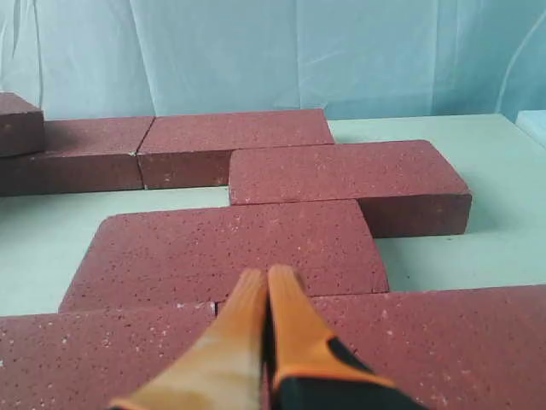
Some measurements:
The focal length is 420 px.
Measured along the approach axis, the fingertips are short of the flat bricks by 20.7 centimetres.
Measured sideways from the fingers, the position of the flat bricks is 3.1 centimetres to the left.
